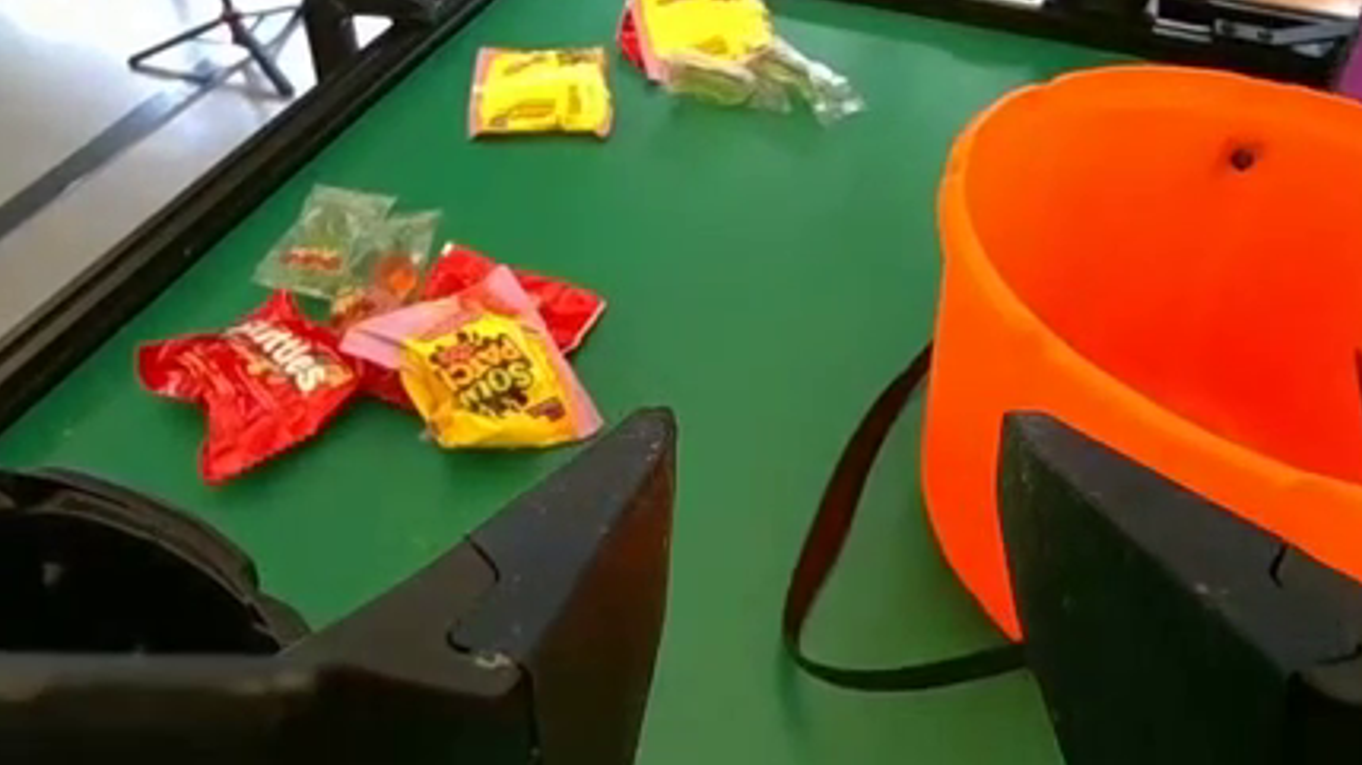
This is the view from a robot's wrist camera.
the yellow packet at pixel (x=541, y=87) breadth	3 inches.
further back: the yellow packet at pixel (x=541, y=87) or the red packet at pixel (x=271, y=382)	The yellow packet.
